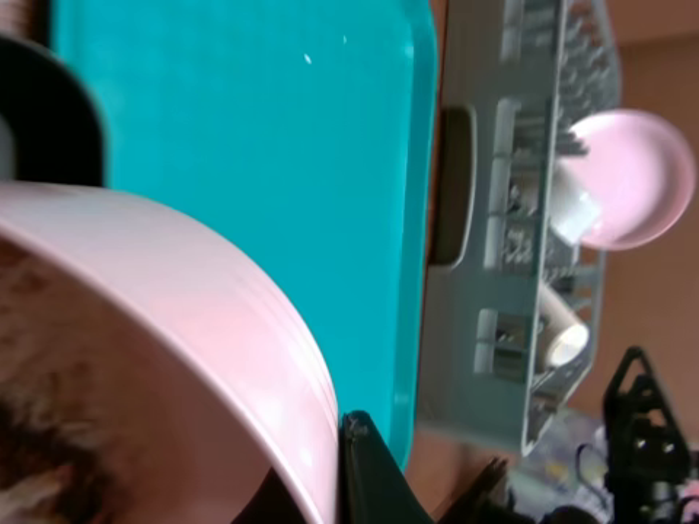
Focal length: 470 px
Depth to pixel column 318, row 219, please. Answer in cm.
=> 30.6 cm
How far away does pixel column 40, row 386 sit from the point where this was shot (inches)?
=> 4.4 in
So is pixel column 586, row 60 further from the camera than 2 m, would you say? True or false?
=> false
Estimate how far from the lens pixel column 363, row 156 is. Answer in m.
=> 0.344 m
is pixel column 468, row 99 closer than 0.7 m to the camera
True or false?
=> true
